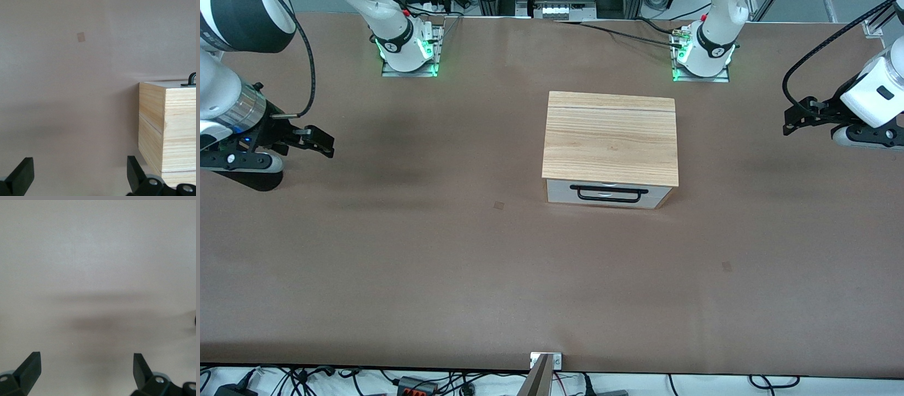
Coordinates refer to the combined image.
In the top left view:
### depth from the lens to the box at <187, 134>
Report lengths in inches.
15.1 in.

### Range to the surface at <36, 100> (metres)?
0.549 m.

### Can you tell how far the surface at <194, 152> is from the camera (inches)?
15.4 in.

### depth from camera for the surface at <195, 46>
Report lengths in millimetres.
551 mm.

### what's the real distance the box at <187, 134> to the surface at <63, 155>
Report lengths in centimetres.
41.7 cm.

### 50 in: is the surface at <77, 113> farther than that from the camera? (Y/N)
N.

